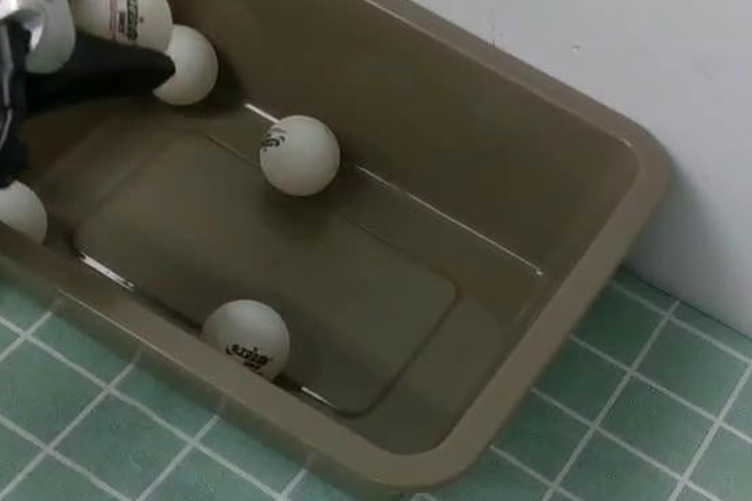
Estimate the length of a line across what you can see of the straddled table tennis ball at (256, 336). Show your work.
Real size ≈ 3.7 cm
Edge pixels: (214, 312), (289, 355)
Size in pixels = √((289 - 214)² + (355 - 312)²) = 86 px
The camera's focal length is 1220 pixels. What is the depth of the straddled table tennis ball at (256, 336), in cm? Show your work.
Distance = focal length × real size / size in pixels = 1220 × 3.7 / 86 = 52.5 cm
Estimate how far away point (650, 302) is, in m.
0.624
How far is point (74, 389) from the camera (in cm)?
55.0
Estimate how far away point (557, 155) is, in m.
0.577
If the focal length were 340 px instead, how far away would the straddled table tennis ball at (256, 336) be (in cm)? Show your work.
Distance = focal length × real size / size in pixels = 340 × 3.7 / 86 = 14.6 cm
